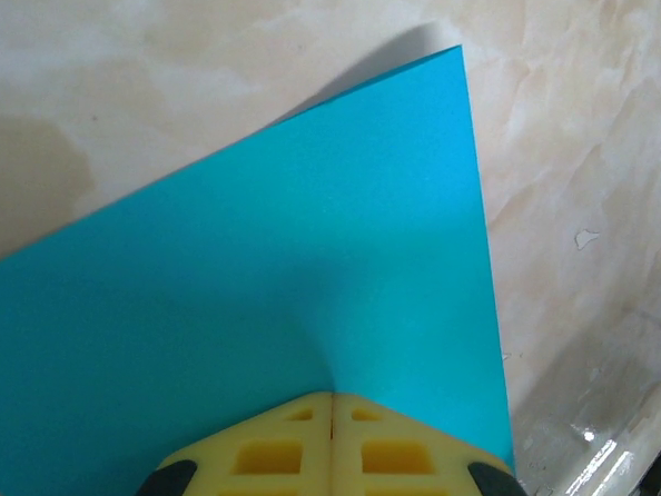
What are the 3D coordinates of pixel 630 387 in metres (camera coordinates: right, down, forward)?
(0.152, 0.070, 0.218)

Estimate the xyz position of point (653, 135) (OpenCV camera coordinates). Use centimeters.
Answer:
(11.6, -4.1, 15.7)

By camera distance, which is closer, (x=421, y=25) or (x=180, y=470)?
(x=180, y=470)

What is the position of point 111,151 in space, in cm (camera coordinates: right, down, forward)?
(-2.9, -1.3, 5.8)

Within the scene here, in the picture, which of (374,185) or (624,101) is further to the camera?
(624,101)

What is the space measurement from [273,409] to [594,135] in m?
0.122

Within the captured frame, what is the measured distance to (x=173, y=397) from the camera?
0.071 m

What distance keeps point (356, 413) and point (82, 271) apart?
0.174ft

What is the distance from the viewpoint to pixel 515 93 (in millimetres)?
105

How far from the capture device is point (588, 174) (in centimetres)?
13.6

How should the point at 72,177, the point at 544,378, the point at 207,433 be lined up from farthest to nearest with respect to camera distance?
the point at 544,378 > the point at 207,433 > the point at 72,177

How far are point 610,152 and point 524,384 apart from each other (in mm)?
81

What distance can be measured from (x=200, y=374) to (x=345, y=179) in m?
0.042

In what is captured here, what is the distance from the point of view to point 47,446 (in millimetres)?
62

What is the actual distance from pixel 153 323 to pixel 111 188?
21 mm

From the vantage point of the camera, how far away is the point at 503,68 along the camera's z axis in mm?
100

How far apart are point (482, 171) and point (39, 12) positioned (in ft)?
0.292

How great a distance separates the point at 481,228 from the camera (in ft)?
0.341

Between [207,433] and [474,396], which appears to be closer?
[207,433]

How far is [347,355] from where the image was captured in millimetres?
91

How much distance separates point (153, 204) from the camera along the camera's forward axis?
62 millimetres

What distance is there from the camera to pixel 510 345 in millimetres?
134

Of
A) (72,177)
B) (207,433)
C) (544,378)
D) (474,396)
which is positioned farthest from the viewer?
(544,378)
